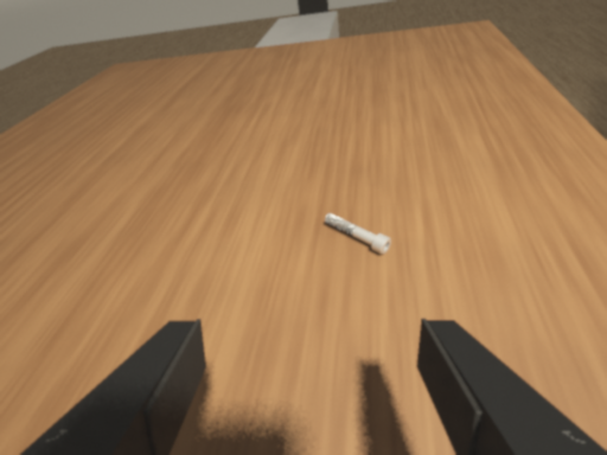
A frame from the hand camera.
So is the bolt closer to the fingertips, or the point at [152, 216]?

The bolt

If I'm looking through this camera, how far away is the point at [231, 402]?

12.9 centimeters

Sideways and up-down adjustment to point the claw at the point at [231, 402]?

3.0 centimeters to the left; 4.8 centimeters down

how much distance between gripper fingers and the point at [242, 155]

20.8 centimeters

